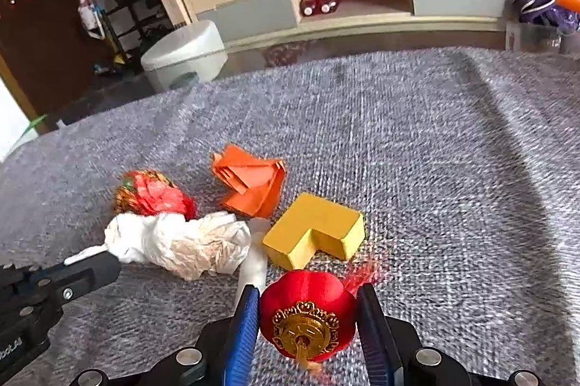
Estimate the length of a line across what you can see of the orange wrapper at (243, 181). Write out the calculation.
Physical span ~ 4.7 cm
Opposite edges: (212, 172), (280, 192)
Span in pixels = sqrt((280 - 212)**2 + (192 - 172)**2) = 71 px
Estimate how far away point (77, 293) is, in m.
0.140
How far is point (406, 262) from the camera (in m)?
0.170
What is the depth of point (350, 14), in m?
1.261
